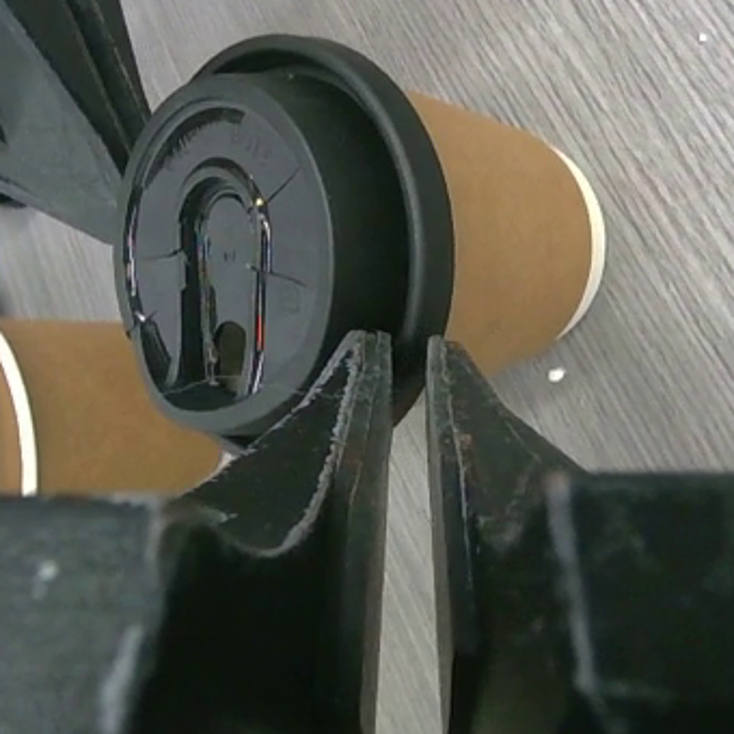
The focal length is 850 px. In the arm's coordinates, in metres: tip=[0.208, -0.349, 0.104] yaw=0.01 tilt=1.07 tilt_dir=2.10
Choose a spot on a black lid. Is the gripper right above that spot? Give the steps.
Black lid: at (288, 225)
Spot straight below the gripper: (652, 318)
Offset right in the picture ≈ -0.013 m
Offset up in the picture ≈ 0.022 m
Picture right, in the arm's axes = (cos(yaw), sin(yaw)) = (cos(0.01), sin(0.01)) = (1.000, 0.010)
Picture up, in the arm's axes = (-sin(yaw), cos(yaw)) = (-0.010, 1.000)
Move = offset right × picture right + offset up × picture up = -0.013 × (1.000, 0.010) + 0.022 × (-0.010, 1.000) = (-0.013, 0.022) m
Goal = tip + move = (0.208, -0.349) + (-0.013, 0.022) = (0.195, -0.327) m
Length of the move = √((-0.013)² + 0.022²) = 0.026 m
Lined up (within 0.02 m)? 0.026 ≥ 0.02, so no
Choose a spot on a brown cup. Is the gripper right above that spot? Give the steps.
Brown cup: at (106, 441)
Spot straight below the gripper: (652, 318)
Offset right in the picture ≈ -0.155 m
Offset up in the picture ≈ -0.044 m
Picture right, in the arm's axes = (cos(yaw), sin(yaw)) = (cos(0.01), sin(0.01)) = (1.000, 0.010)
Picture up, in the arm's axes = (-sin(yaw), cos(yaw)) = (-0.010, 1.000)
Move = offset right × picture right + offset up × picture up = -0.155 × (1.000, 0.010) + (-0.044) × (-0.010, 1.000) = (-0.155, -0.046) m
Goal = tip + move = (0.208, -0.349) + (-0.155, -0.046) = (0.053, -0.395) m
Length of the move = √((-0.155)² + (-0.046)²) = 0.162 m
Lined up (within 0.02 m)? 0.162 ≥ 0.02, so no
